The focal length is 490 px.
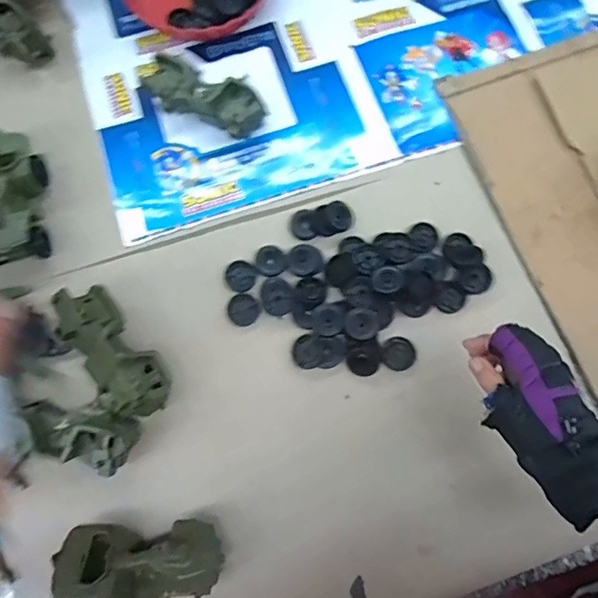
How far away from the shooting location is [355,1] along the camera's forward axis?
0.812 metres

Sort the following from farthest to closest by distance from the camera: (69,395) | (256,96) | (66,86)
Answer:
(66,86) > (256,96) > (69,395)

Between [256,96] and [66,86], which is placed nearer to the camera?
[256,96]

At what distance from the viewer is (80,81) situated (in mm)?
780

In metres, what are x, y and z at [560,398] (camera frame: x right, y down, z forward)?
(0.231, 0.087, 0.435)

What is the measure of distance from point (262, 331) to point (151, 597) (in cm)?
32.9

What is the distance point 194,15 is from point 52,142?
1.001 feet

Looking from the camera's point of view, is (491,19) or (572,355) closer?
(572,355)

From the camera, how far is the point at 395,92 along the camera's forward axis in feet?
2.472

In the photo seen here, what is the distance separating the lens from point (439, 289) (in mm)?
661

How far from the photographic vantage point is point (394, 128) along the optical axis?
740mm

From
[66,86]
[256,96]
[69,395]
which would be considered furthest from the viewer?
[66,86]

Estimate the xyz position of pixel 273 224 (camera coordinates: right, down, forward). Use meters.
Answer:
(-0.036, -0.104, 0.689)

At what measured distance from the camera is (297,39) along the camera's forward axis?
2.609 feet

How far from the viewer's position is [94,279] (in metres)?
0.648

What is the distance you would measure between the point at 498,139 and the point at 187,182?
458 mm

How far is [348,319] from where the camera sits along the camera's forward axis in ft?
2.061

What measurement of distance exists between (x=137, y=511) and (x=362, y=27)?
30.51 inches

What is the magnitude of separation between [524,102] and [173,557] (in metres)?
0.750

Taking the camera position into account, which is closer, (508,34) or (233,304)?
(233,304)

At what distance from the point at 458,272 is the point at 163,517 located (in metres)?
0.482

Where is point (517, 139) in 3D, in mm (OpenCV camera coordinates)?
(318, -231, 719)

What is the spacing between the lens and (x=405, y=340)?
0.647 m
